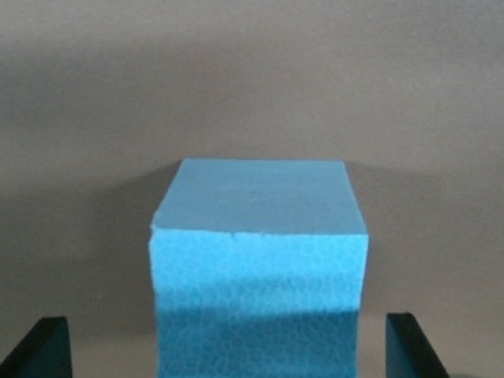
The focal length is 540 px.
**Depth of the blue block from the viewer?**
about 131 millimeters

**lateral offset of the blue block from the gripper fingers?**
right 9 millimeters

